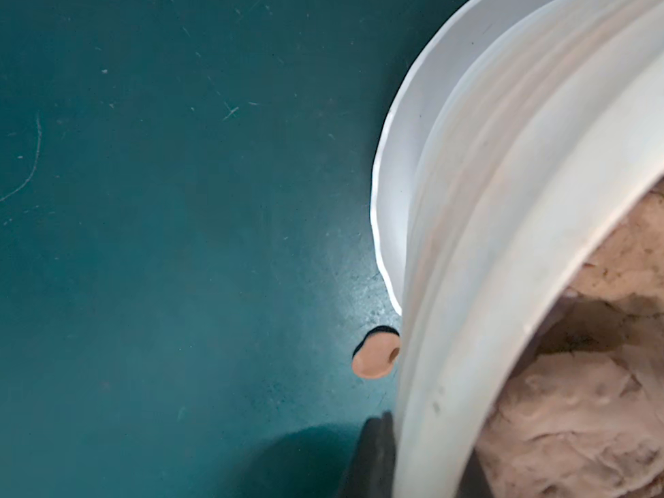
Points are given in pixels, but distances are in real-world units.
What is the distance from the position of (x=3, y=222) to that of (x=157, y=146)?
0.093m

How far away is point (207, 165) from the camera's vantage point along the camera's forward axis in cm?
23.8

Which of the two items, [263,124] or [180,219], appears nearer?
[263,124]

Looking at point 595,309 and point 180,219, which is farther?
point 180,219

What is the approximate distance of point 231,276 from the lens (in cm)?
26.2

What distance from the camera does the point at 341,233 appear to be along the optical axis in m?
0.241

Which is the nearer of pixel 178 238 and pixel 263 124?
pixel 263 124

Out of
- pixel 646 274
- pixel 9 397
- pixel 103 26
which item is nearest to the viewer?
pixel 646 274

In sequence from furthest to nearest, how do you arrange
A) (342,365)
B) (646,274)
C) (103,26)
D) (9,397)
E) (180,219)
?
(9,397) > (342,365) > (180,219) > (103,26) > (646,274)

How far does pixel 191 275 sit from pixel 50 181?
79mm

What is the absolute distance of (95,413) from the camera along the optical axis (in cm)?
31.5

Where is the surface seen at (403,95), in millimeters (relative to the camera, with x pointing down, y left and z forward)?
(-65, -32, 198)

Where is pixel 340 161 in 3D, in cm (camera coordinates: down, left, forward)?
(-4.1, -0.5, 22.5)

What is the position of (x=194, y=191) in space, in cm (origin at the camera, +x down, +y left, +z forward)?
(-2.9, 6.6, 24.5)

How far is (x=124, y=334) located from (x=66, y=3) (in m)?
0.161

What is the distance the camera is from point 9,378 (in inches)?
12.34

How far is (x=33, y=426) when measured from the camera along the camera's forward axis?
0.326 metres

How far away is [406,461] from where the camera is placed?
0.072m

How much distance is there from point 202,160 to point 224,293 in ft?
0.227

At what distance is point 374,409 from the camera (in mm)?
281

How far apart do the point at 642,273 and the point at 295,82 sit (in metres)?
0.164

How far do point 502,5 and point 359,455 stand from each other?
175mm

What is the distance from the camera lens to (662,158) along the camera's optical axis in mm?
45
